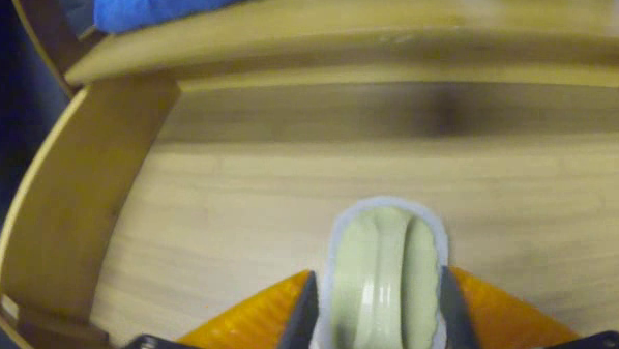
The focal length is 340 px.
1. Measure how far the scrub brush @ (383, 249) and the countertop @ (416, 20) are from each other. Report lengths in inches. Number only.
5.9
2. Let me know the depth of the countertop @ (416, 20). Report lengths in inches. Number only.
6.6
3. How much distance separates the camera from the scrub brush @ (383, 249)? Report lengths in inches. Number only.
7.0
